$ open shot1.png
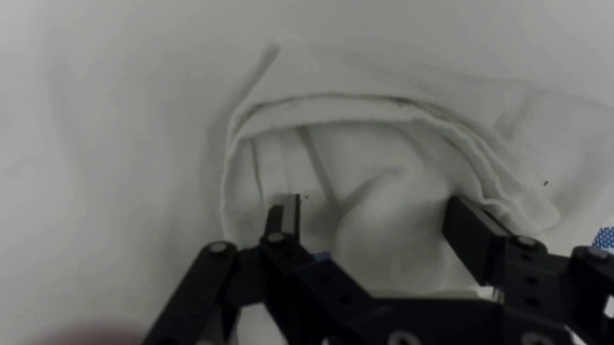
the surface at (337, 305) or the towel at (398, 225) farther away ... towel at (398, 225)
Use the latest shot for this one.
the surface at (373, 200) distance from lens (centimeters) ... 15.7
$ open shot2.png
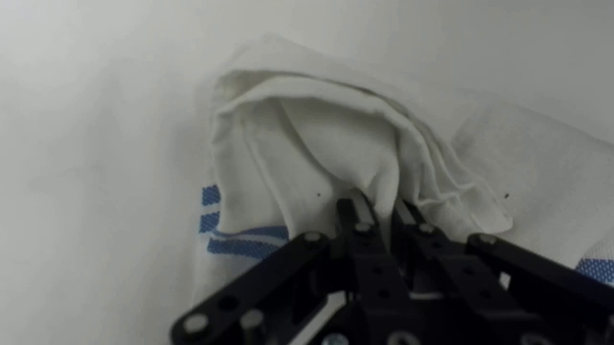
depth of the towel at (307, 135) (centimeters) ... 16.5
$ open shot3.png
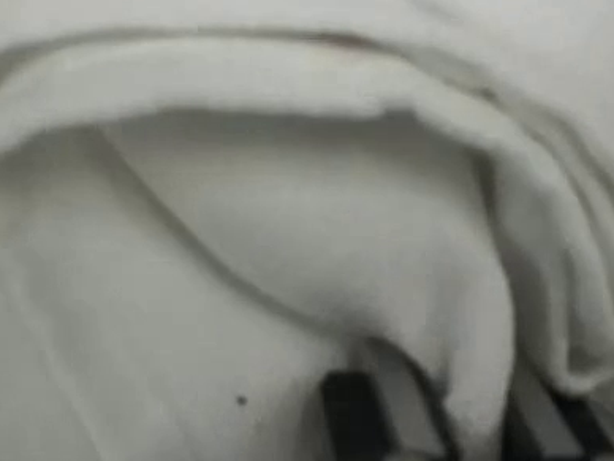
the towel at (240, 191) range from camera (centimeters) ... 16.9
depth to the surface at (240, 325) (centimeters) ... 17.6
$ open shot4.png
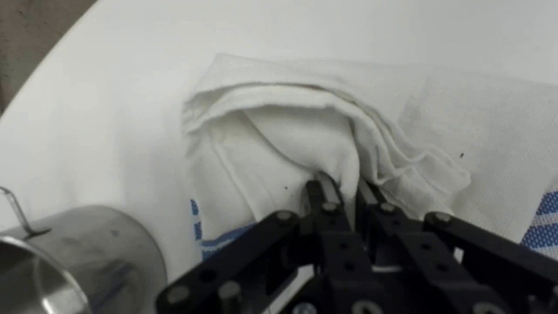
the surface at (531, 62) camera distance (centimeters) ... 16.6
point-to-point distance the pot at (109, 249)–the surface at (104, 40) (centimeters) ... 12.0
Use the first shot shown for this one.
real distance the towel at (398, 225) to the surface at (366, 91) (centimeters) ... 6.2
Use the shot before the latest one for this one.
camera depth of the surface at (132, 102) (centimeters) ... 16.4
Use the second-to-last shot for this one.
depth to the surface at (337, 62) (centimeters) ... 16.5
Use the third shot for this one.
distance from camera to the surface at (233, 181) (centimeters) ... 16.9
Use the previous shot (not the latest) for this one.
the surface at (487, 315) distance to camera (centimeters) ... 16.3
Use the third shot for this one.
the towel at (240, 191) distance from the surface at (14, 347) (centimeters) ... 4.3
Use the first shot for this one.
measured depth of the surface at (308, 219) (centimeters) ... 16.6
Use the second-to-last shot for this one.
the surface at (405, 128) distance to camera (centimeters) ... 17.3
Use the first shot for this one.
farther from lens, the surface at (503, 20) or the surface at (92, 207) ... surface at (92, 207)
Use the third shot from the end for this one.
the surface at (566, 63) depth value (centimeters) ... 16.4
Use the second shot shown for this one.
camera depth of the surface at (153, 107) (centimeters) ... 18.2
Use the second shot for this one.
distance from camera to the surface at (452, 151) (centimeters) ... 15.9
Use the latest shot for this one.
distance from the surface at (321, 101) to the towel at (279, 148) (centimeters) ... 3.3
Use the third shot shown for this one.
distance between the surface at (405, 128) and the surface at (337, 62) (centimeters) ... 1.5
